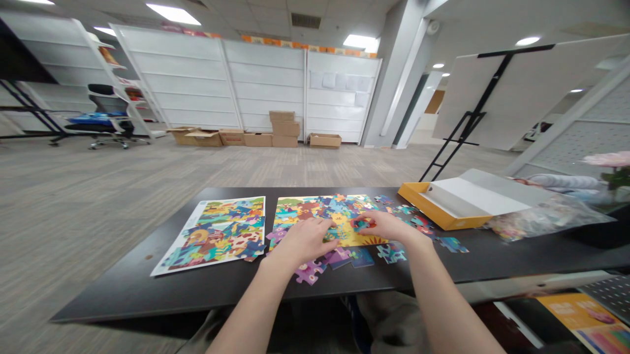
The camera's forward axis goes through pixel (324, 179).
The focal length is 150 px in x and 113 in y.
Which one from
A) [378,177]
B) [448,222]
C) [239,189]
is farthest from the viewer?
[378,177]

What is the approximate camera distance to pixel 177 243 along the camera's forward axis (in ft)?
1.07

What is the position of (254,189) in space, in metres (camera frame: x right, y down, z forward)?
(-0.720, 0.138, 1.570)

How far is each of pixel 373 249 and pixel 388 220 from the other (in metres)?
0.10

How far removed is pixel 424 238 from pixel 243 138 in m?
3.07

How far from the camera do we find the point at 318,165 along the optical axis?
2.08 m

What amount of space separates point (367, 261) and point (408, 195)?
1.082 ft

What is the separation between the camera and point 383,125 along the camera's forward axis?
9.196ft

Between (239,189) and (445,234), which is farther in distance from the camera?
(239,189)

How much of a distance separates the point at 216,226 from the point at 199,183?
4.979 ft

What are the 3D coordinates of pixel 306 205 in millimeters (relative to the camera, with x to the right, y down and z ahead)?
(-56, 105, 473)

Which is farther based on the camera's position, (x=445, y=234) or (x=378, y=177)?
(x=378, y=177)

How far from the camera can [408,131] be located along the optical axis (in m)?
3.06

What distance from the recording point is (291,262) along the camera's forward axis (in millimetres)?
235

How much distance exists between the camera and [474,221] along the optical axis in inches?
16.04

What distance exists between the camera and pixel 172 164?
1914 mm

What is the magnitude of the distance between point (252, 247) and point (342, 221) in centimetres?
22.5

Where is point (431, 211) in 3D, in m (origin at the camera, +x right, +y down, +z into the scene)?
(0.316, 0.125, 0.449)

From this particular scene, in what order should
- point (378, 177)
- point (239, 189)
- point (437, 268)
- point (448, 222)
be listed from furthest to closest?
point (378, 177) > point (239, 189) > point (448, 222) > point (437, 268)

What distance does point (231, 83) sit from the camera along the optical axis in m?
2.14

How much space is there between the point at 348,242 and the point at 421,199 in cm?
30.6

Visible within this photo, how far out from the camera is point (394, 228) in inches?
11.72

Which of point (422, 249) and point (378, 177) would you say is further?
point (378, 177)
